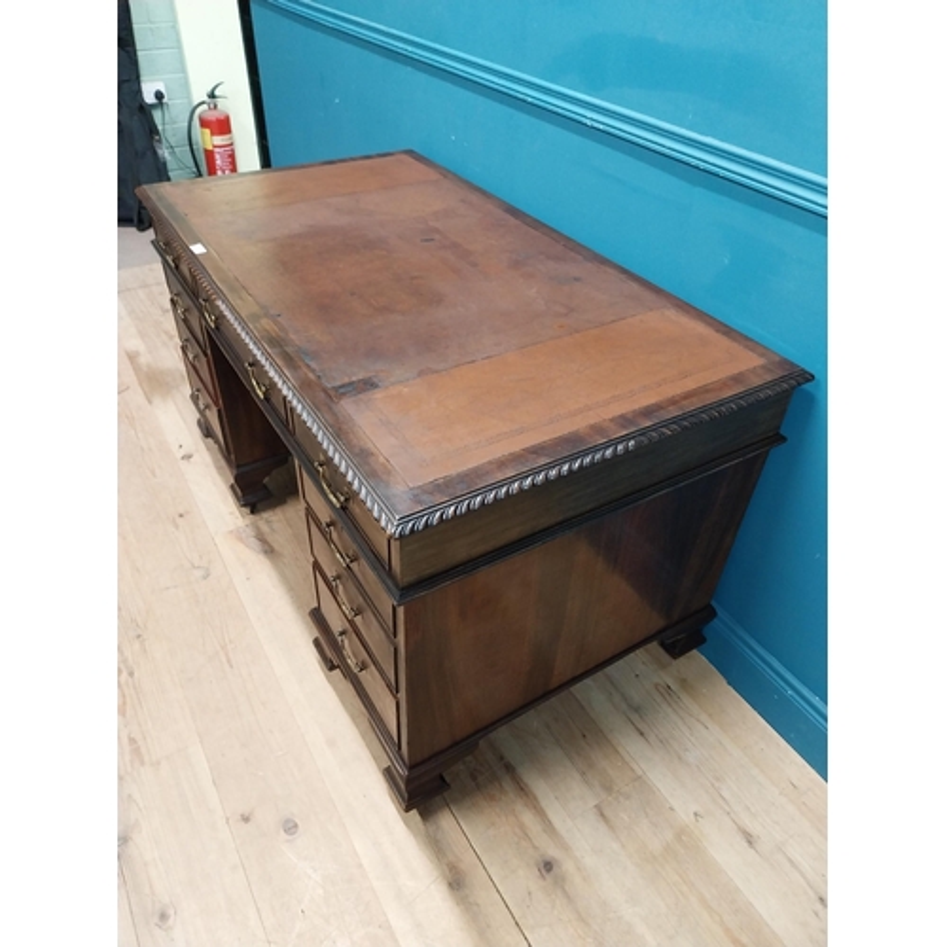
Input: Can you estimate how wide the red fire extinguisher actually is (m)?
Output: 0.15
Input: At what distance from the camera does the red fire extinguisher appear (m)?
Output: 4.88
